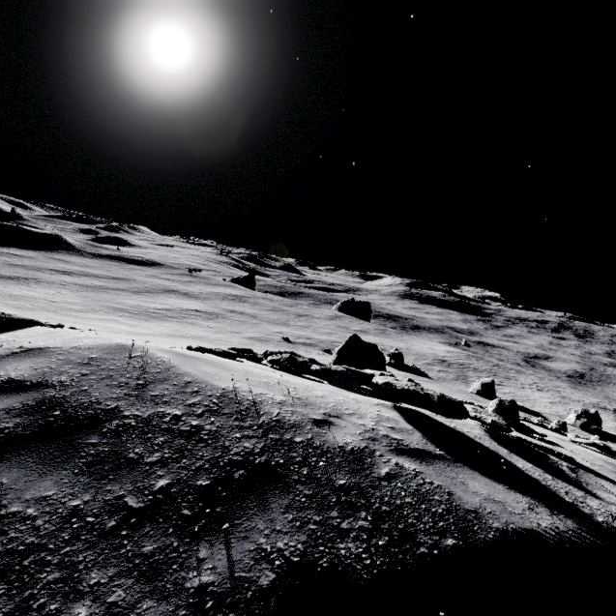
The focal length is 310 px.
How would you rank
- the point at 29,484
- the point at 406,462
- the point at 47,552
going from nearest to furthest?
1. the point at 47,552
2. the point at 29,484
3. the point at 406,462

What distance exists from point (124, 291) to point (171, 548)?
69847 millimetres

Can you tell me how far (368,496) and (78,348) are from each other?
481cm

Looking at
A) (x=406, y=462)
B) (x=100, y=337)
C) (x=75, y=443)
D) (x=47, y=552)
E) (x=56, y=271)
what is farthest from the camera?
(x=56, y=271)

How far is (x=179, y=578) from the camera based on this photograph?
2228 mm

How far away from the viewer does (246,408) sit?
4.18 m

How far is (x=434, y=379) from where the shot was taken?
3884 centimetres

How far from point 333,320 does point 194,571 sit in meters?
77.8

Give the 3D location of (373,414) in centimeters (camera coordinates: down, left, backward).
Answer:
(185, -113, -534)

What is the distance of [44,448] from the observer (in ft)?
10.1

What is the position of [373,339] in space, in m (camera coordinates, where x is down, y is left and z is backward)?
(6.60, -13.23, -62.53)

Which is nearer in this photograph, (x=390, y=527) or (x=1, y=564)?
(x=1, y=564)

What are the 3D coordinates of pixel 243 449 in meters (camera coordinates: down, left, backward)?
(1.60, 0.73, -3.49)

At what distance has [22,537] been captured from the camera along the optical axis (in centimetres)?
231

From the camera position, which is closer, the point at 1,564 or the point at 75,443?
the point at 1,564

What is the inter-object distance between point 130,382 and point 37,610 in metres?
2.63

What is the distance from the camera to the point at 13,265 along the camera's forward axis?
213 ft

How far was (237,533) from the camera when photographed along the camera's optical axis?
260cm

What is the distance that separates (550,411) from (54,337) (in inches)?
1726

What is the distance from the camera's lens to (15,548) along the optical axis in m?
2.24

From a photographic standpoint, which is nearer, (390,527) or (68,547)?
(68,547)

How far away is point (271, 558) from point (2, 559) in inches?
74.4

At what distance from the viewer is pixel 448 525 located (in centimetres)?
300
